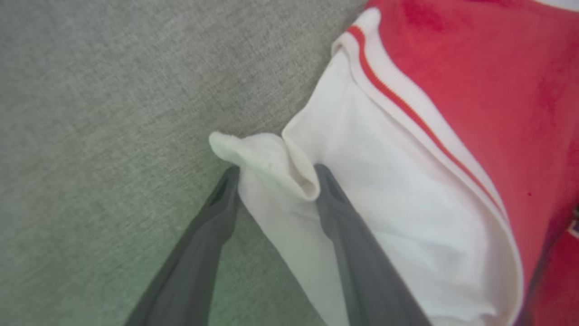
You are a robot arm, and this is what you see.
<question>So how far away from us is the spot at x=324, y=37 in this picture? Roughly is fine.</question>
<answer>about 94 millimeters</answer>
<question>Could you estimate how far the spot at x=339, y=206 is from the camera? Roughly is fine.</question>
<answer>about 78 millimeters</answer>
<question>Give me the range from the camera to the spot at x=101, y=13. Roughly is fine.</question>
<answer>about 87 millimeters</answer>
<question>Based on this photo, what's the distance between the spot at x=339, y=206 and the spot at x=230, y=268? Roughly is fine.</question>
<answer>about 55 millimeters</answer>
<question>Measure the spot at x=324, y=37 to the spot at x=80, y=297, straight line. Roughly is fine.</question>
<answer>about 152 millimeters</answer>
